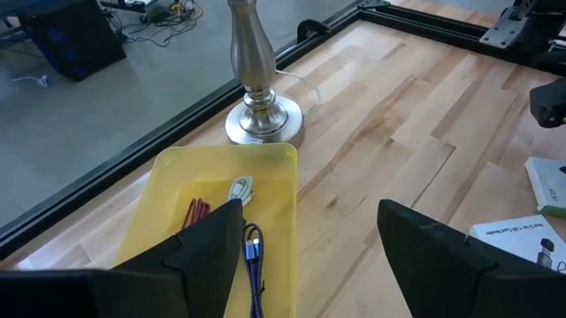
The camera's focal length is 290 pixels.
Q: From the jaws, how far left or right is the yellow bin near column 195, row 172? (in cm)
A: left 14 cm
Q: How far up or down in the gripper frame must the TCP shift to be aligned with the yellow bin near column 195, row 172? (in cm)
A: down 10 cm
